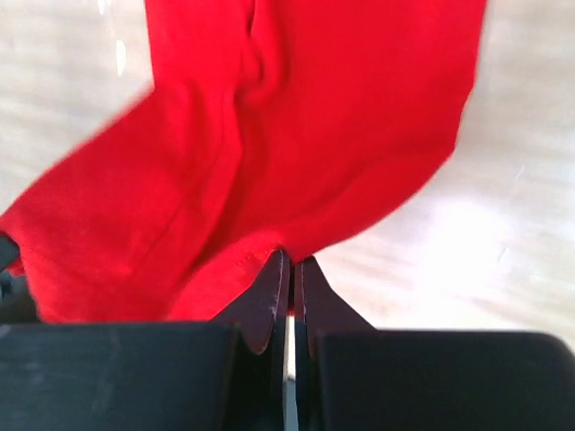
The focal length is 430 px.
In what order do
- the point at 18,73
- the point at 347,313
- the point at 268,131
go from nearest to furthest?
the point at 347,313, the point at 268,131, the point at 18,73

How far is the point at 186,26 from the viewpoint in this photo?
276 millimetres

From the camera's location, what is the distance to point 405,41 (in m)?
0.222

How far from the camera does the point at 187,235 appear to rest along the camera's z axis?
0.877ft

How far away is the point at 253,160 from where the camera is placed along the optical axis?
0.272m

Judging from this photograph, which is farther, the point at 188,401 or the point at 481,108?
the point at 481,108

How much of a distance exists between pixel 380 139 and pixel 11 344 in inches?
8.80

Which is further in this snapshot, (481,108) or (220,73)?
(220,73)

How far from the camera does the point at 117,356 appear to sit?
0.034m

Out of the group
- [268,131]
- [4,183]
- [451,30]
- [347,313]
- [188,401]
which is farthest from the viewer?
[4,183]

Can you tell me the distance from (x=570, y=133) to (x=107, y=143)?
0.850 ft

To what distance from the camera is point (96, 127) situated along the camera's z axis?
0.354 metres

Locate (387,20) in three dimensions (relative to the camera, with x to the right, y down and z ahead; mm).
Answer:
(53, -104, 222)

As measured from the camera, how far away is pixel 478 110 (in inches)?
8.68

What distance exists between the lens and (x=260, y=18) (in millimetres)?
246

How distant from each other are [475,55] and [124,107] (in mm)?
254

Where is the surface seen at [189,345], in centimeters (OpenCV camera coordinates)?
(-0.8, 1.0, 3.4)

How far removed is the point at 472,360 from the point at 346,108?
22.4 centimetres

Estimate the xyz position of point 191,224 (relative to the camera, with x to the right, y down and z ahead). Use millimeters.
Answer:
(-60, 6, 270)

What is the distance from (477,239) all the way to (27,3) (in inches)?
15.20

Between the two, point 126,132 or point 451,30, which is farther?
point 126,132

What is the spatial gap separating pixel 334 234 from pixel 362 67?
0.311ft

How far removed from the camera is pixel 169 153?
0.903 ft
